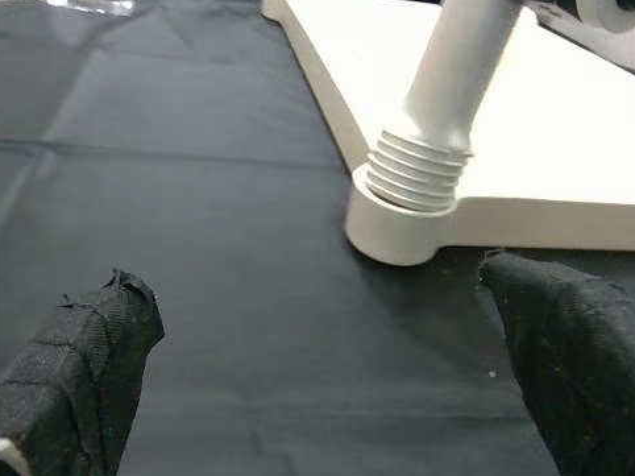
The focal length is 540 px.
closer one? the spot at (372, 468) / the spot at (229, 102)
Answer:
Going with the spot at (372, 468).
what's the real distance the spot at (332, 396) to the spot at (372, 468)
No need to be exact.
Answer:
Estimated: 3 cm.
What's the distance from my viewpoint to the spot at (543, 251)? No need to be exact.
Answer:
32 cm, roughly.
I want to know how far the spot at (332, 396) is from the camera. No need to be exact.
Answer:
Somewhere near 21 cm.
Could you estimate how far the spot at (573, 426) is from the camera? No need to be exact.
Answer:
Roughly 8 cm.
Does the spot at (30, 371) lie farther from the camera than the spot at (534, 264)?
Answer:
nope
